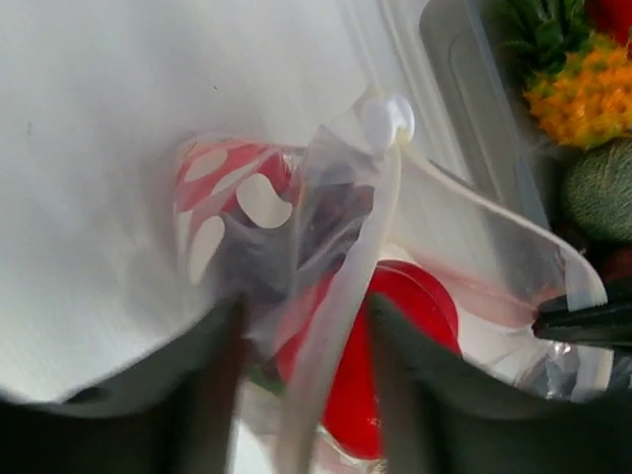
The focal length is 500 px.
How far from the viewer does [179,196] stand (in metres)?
0.322

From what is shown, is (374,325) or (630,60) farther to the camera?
(630,60)

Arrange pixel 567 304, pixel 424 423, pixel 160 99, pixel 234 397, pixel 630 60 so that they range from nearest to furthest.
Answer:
pixel 424 423 → pixel 234 397 → pixel 567 304 → pixel 160 99 → pixel 630 60

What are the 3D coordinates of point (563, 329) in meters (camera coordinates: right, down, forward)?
(0.094, 0.035, 0.186)

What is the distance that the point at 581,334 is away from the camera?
0.610 ft

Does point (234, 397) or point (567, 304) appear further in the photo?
point (567, 304)

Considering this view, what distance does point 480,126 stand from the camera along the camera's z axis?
0.470m

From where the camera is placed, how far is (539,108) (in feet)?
1.580

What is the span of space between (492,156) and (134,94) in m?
0.328

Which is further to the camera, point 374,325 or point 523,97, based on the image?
point 523,97

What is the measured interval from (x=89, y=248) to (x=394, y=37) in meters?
0.309

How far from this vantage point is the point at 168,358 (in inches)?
3.59

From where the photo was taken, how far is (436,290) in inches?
7.93

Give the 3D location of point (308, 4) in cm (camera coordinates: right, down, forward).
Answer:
(-0.6, -18.5, 39.4)

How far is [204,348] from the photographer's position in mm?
97

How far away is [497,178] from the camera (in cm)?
48.8

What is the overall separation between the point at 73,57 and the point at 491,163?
1.210ft

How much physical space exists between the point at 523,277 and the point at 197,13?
286mm

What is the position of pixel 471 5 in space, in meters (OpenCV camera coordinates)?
(0.115, -0.172, 0.366)

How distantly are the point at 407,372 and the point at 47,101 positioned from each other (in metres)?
0.300

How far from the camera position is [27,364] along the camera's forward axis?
298mm

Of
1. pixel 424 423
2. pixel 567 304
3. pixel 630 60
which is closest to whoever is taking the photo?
pixel 424 423

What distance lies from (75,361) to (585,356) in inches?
11.37
